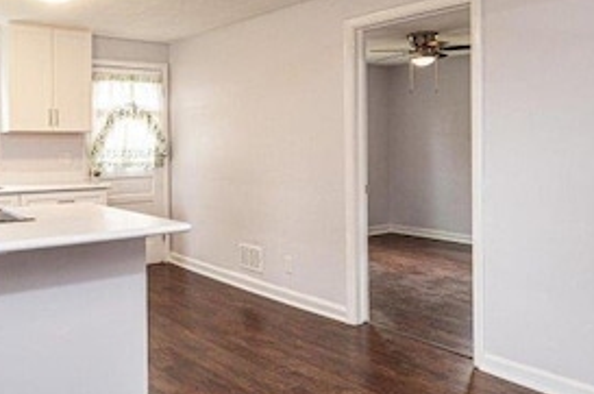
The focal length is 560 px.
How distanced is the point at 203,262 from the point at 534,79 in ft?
10.9

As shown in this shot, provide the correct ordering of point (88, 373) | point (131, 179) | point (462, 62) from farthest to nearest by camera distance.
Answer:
point (462, 62), point (131, 179), point (88, 373)

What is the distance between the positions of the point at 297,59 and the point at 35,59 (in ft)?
7.49

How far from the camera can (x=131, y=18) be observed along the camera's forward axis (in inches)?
175

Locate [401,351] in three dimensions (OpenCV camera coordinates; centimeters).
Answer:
(57, 92, 372)

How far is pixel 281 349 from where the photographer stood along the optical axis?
3.62 m

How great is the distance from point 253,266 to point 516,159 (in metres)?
2.36

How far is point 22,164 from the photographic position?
188 inches

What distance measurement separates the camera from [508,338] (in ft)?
11.1

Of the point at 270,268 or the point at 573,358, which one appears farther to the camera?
the point at 270,268

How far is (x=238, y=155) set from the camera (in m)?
4.96

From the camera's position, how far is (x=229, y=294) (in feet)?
15.6

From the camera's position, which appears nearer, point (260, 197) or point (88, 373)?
point (88, 373)

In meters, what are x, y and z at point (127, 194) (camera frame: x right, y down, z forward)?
(-1.77, -0.03, 5.52)

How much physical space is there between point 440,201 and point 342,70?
4.14 m

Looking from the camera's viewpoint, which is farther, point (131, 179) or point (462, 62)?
point (462, 62)

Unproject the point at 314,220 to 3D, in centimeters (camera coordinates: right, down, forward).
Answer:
(8, 16, 434)

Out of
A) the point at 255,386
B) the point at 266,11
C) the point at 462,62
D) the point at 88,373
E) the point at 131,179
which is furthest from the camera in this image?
the point at 462,62

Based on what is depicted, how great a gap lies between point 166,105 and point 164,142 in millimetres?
400

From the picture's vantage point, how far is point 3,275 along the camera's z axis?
2209mm

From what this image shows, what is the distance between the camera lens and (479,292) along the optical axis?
349 cm

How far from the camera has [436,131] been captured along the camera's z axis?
7790 mm

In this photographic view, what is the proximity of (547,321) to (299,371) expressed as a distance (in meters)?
1.29
